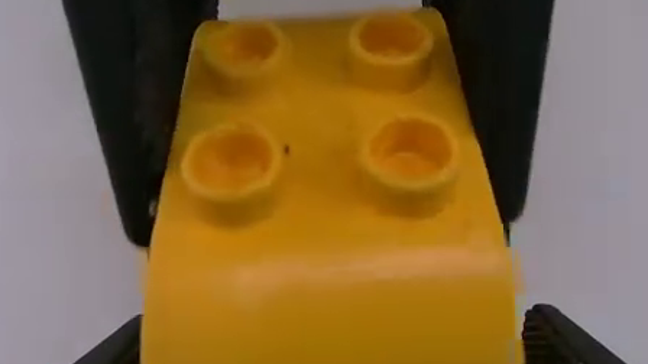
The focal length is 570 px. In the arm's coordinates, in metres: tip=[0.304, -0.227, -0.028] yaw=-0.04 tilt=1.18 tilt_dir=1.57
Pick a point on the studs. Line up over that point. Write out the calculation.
Studs: pixel (406, 151)
Going straight down, the gripper lands at: (345, 341)
Gap right in the image ≈ 0.011 m
Gap up in the image ≈ -0.001 m
Image right, in the arm's axes = (cos(yaw), sin(yaw)) = (cos(-0.04), sin(-0.04)) = (0.999, -0.040)
Image up, in the arm's axes = (-sin(yaw), cos(yaw)) = (0.040, 0.999)
Move = gap right × image right + gap up × image up = 0.011 × (0.999, -0.040) + (-0.001) × (0.040, 0.999) = (0.011, -0.001) m
Goal = tip + move = (0.304, -0.227) + (0.011, -0.001) = (0.315, -0.228) m
Distance to move = √(0.011² + (-0.001)²) = 0.011 m
Already lined up (within 0.02 m)? 0.011 < 0.02, so yes
